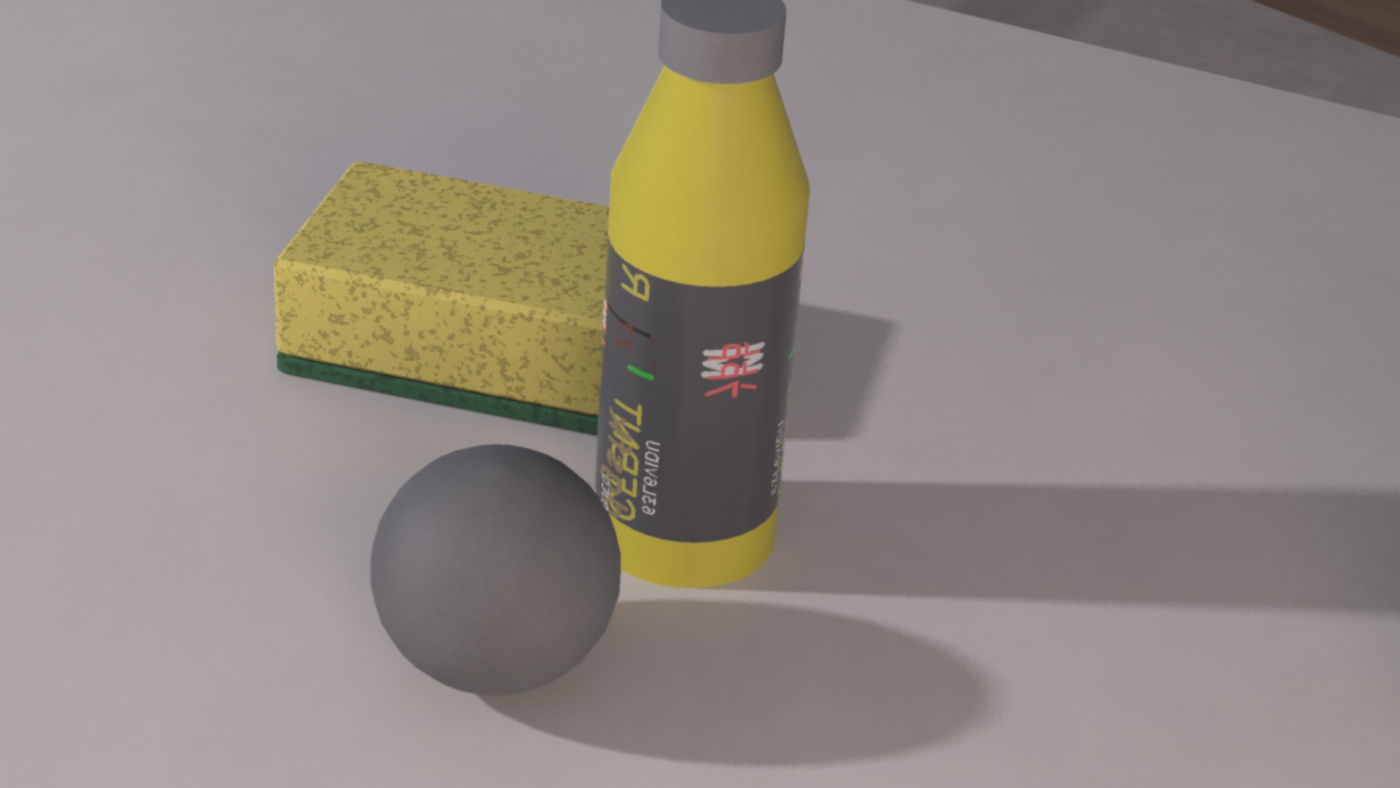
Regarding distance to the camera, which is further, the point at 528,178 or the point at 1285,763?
the point at 528,178

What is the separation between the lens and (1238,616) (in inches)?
26.89

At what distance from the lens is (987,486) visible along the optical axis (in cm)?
72.6

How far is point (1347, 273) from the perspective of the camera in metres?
0.839

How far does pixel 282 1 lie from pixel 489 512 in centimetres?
40.9

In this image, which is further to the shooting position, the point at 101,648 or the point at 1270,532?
the point at 1270,532

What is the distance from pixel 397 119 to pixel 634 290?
27.4 centimetres

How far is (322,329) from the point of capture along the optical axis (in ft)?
2.418

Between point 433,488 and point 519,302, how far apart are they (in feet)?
0.390

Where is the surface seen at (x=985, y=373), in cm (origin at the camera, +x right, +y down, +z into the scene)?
(8.6, -0.6, 77.5)

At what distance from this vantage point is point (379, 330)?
0.732m

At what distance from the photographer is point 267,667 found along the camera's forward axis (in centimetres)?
64.0

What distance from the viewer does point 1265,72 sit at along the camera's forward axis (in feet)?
10.110

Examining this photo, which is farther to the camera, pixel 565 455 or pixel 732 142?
pixel 565 455

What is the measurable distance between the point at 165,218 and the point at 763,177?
27.3 centimetres

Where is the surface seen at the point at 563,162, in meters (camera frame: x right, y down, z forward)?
(-0.046, -0.078, 0.868)

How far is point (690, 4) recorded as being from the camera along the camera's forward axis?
0.612 meters
